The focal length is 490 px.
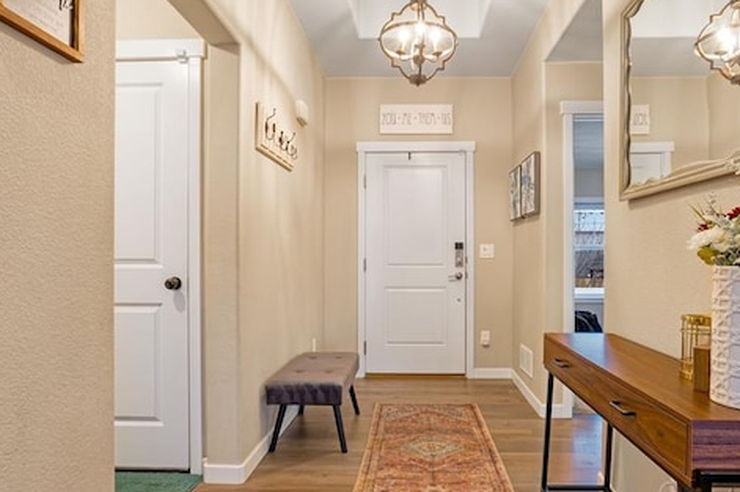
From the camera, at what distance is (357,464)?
8.73 ft

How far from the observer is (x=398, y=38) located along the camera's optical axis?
8.40ft

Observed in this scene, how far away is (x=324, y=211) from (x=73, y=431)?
334 cm

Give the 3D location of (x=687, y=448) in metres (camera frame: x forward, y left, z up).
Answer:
(1.00, -0.68, -0.43)

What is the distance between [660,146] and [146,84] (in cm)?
242

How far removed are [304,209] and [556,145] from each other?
1885mm

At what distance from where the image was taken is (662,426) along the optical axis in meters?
1.12

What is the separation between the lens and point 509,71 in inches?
169

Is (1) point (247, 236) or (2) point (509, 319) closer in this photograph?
(1) point (247, 236)

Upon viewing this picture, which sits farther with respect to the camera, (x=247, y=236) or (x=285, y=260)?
(x=285, y=260)

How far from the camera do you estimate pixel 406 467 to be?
102 inches

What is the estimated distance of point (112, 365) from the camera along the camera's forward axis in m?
1.50

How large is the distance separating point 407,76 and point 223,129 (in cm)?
98

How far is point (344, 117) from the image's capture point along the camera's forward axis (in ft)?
15.0

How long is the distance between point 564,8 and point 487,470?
8.60 feet

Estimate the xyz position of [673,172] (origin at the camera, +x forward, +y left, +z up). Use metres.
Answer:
(1.60, -1.03, 0.25)

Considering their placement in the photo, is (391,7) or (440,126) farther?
(440,126)

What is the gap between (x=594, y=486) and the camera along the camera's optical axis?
85.5 inches

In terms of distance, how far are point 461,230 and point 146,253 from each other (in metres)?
2.70

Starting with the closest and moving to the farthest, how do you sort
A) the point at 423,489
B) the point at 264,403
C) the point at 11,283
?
the point at 11,283, the point at 423,489, the point at 264,403

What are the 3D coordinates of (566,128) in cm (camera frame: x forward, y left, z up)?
(329, -135, 81)

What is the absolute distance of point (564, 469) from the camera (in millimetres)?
2536

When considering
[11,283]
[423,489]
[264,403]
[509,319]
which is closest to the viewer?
[11,283]
